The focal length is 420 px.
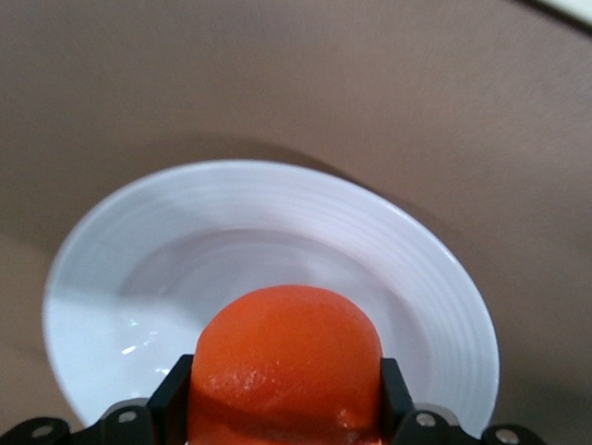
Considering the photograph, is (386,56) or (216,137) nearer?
(386,56)

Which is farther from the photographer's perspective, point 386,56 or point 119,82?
point 119,82

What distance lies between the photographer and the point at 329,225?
0.182m

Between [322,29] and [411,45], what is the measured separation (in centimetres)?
3.6

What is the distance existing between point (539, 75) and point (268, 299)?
0.445ft

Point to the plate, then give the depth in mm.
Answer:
[267, 236], 197 mm

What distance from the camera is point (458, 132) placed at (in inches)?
6.91

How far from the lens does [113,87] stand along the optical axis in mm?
193

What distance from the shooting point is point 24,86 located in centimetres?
19.9

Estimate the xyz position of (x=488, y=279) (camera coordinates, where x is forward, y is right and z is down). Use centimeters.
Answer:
(19.7, 9.2, 2.7)

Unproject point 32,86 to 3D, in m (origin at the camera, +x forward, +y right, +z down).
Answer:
(0.198, -0.120, -0.062)

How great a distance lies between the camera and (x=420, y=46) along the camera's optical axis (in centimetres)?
16.6

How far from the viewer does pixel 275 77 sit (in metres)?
0.180

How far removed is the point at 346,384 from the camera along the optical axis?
0.127 m

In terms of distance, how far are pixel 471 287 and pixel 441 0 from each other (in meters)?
0.115

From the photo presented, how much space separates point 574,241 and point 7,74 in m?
0.268

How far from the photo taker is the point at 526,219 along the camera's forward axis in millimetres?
184
